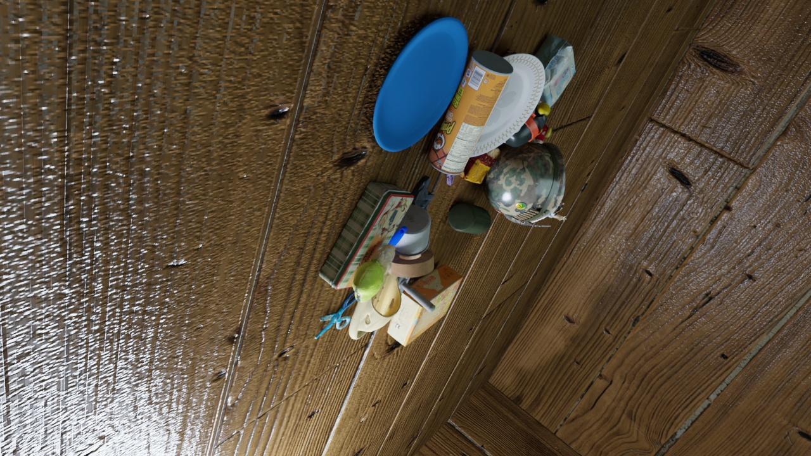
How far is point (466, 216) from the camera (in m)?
1.418
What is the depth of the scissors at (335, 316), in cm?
120.3
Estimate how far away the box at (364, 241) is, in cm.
105.1
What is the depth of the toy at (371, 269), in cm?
104.7
